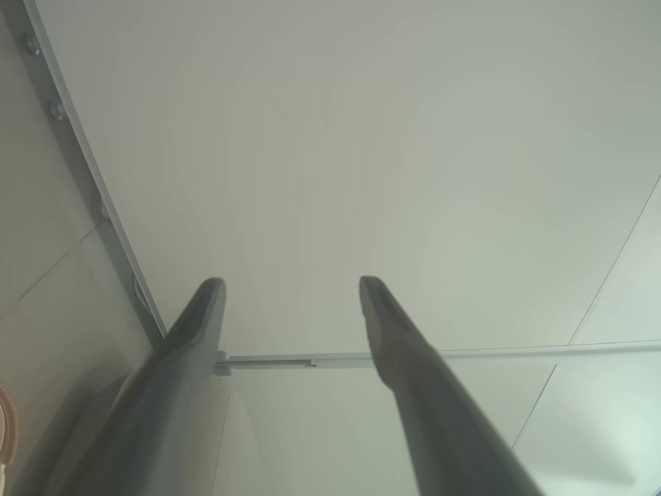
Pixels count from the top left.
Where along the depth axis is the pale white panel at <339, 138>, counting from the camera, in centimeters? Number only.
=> 61.0
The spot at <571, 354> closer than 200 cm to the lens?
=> yes
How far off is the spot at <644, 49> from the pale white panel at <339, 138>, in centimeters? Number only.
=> 49.2
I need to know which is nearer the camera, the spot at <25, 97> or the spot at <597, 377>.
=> spot at <25, 97>
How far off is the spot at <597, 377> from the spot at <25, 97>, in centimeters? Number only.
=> 152.5
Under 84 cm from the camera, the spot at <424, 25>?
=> yes
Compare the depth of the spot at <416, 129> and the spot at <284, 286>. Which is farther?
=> spot at <284, 286>
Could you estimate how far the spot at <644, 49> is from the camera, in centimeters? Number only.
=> 52.9
